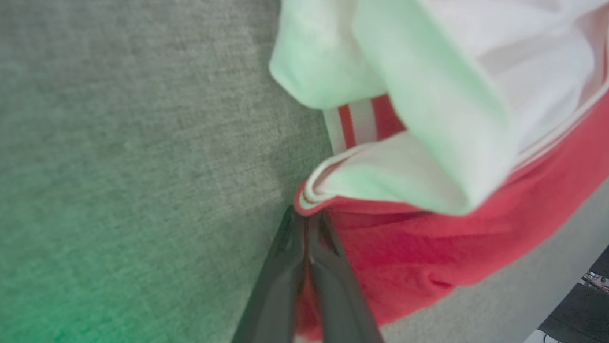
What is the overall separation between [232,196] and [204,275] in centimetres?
2.4

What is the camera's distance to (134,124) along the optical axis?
0.217ft

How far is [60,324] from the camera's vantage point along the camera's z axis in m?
0.070

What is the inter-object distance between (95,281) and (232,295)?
0.118 ft

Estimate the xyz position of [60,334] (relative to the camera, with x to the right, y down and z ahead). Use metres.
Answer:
(-0.063, 0.042, 0.070)

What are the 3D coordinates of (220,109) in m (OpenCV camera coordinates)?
(-0.022, -0.016, 0.073)

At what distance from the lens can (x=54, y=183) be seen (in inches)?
2.45

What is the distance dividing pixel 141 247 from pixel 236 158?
33 millimetres

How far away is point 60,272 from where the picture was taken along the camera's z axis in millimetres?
67

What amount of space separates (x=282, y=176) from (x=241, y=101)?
25mm

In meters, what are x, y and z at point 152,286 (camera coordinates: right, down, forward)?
(-0.041, 0.031, 0.076)

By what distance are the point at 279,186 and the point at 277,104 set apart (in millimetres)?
24

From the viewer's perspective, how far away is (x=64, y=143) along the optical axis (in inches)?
2.43

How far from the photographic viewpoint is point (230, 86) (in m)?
0.073

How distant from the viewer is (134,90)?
0.213ft

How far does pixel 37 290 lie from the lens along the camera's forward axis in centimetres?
6.6

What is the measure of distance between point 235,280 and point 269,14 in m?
0.076

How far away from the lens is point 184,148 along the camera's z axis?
7.2 centimetres
